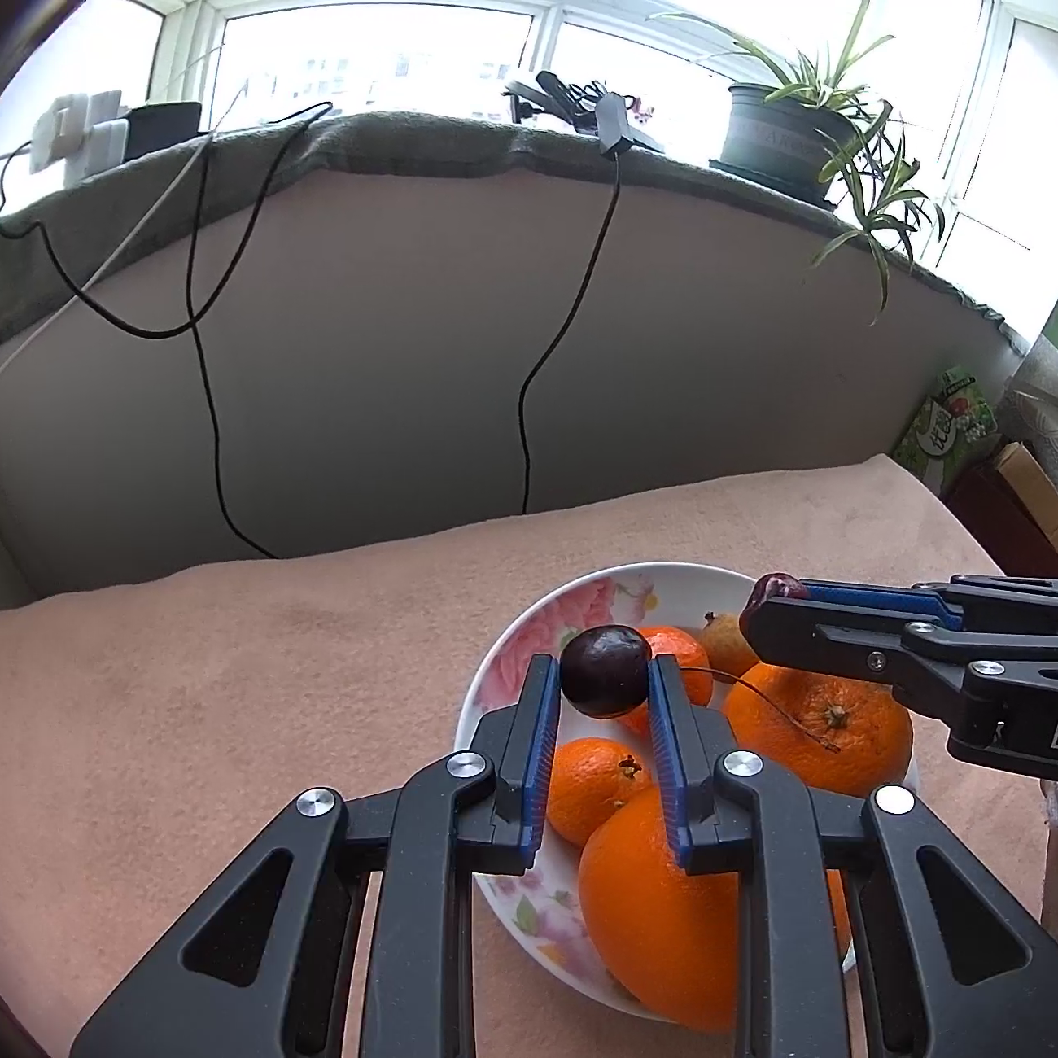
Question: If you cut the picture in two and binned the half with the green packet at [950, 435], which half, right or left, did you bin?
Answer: right

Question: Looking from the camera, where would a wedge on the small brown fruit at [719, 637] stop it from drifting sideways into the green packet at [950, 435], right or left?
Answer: right

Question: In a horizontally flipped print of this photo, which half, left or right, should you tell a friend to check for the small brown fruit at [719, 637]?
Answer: left

